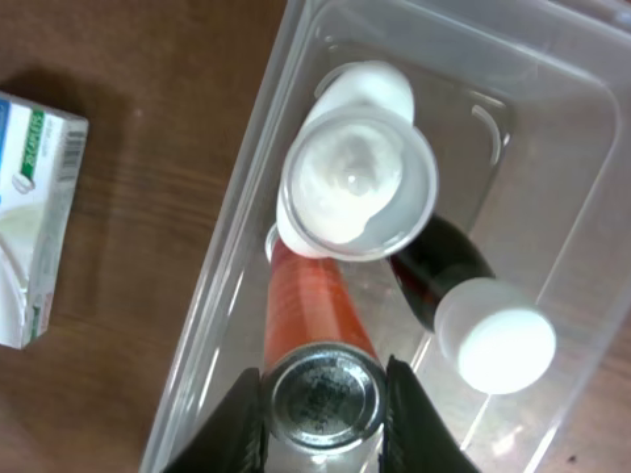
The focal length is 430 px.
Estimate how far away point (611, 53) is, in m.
0.21
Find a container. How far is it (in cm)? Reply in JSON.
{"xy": [593, 83], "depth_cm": 21.6}
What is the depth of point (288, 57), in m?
0.21
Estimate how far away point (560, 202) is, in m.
0.23
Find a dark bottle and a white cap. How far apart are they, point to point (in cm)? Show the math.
Dark bottle: at (439, 262), depth ~ 14.5 cm
White cap: at (494, 333), depth ~ 11.8 cm
Difference across the image ~ 1.9 cm
Depth difference = 14.5 - 11.8 = 2.7 cm
Straight-line distance = sqrt(difference across the image**2 + depth difference**2) = sqrt(1.9**2 + 2.7**2) = 3.3 cm
